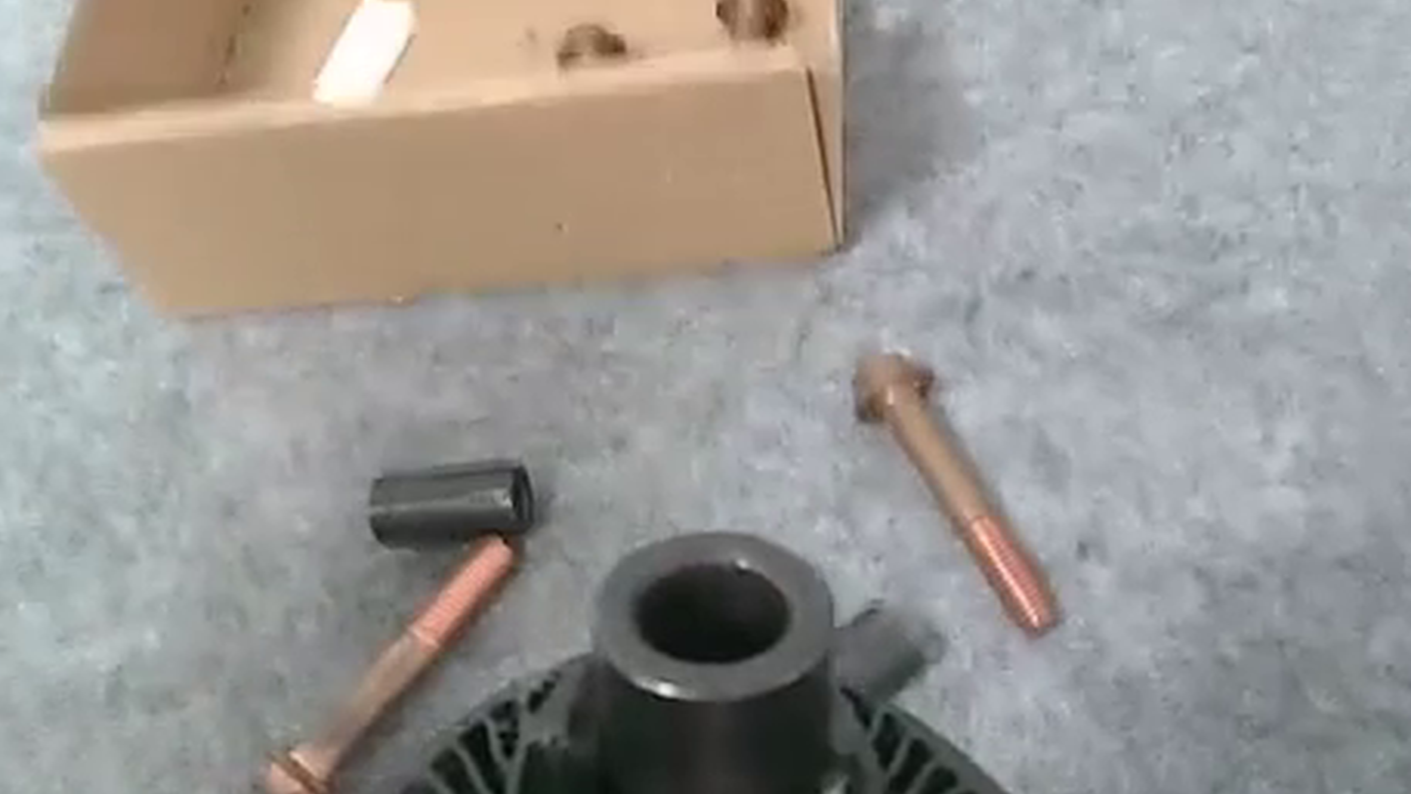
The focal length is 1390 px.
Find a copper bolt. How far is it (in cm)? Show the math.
Pixel: (893, 387)
Opposite edges: (866, 356), (1058, 610)
Apparent span = √((1058 - 866)² + (610 - 356)²) = 318 px
Physical span ≈ 7.4 cm
Distance = focal length · physical span / apparent span = 1390 · 7.4 / 318 = 32.3 cm
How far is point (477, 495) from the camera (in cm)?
31.9
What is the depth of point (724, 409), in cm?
34.3
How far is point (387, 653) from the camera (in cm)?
30.8
